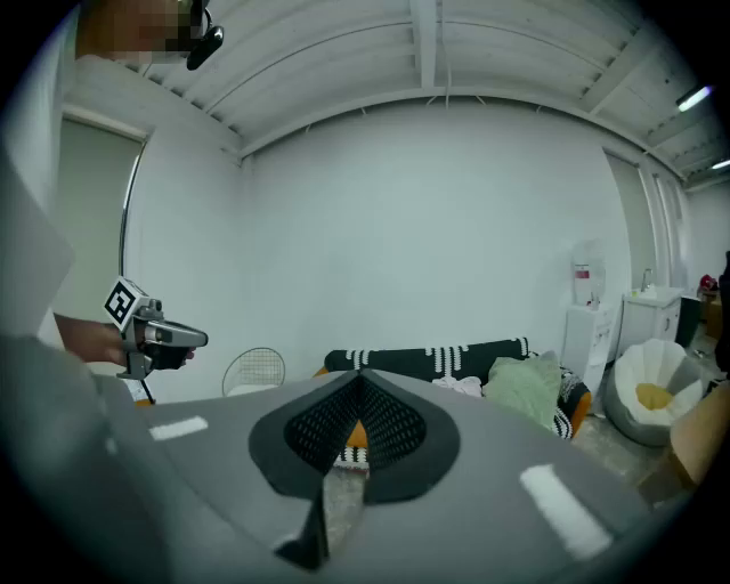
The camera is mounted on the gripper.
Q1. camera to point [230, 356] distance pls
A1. around 134.5 cm

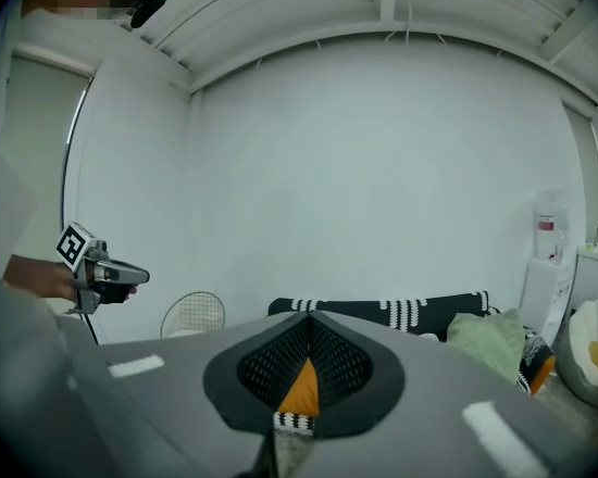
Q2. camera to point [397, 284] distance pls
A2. around 99.8 cm

